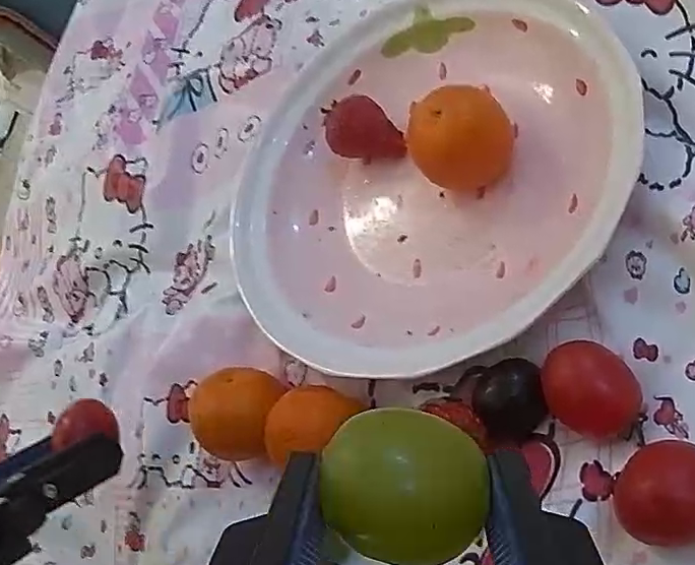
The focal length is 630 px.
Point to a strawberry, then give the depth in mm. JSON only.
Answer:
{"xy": [365, 130], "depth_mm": 292}

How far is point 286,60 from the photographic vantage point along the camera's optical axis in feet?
1.143

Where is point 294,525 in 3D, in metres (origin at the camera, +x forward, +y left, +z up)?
(0.091, 0.009, -0.037)

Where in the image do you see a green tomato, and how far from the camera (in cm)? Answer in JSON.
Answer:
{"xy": [405, 499], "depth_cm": 10.4}

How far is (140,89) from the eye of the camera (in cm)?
42.8

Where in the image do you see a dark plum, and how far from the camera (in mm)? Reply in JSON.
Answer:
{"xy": [509, 397], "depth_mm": 204}

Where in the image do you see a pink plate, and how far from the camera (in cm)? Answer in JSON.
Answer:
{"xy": [619, 82], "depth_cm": 21.9}

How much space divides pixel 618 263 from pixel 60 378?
1.040 ft

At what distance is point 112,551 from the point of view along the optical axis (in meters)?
0.301

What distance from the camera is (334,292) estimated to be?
0.935 feet

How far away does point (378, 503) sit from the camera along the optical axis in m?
0.104

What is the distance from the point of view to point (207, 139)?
1.225ft

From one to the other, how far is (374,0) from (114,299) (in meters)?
0.240

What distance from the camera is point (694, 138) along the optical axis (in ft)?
0.682

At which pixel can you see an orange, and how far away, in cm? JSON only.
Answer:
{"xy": [461, 138], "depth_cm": 24.0}

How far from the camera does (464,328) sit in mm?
228

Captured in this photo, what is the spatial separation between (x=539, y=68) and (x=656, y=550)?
0.206 m

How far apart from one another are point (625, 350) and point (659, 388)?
0.019m

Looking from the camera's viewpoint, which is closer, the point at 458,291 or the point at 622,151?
the point at 622,151

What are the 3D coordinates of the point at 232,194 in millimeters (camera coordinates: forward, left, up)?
(344, 65, 49)

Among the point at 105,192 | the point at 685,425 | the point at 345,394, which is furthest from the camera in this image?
the point at 105,192

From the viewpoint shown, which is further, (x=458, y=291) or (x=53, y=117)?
(x=53, y=117)
